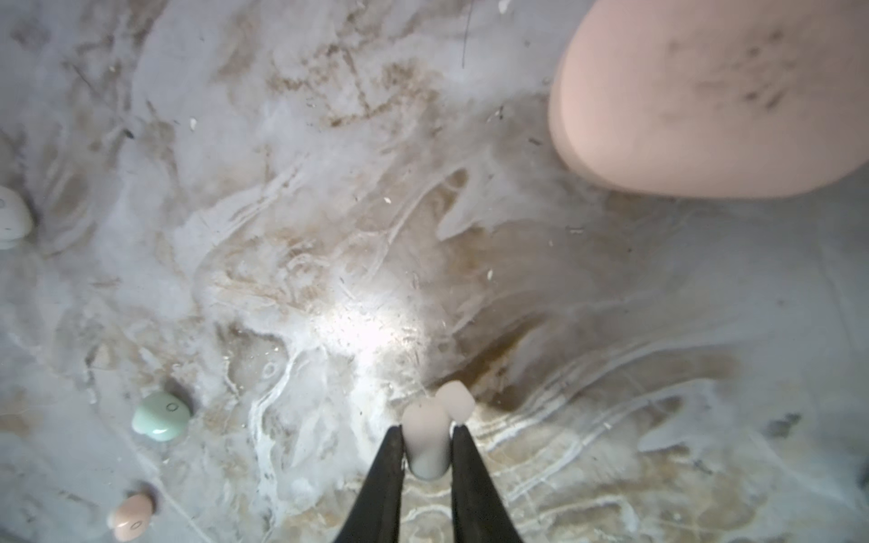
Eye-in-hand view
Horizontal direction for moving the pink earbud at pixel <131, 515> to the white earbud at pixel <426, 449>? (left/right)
Right.
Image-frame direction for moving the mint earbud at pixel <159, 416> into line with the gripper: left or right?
Right.
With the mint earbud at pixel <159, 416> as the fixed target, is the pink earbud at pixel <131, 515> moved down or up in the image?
Up.
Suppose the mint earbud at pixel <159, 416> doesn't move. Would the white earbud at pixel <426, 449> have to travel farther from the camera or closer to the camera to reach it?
Farther.
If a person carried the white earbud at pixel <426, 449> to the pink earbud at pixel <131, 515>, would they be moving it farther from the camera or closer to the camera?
Farther.
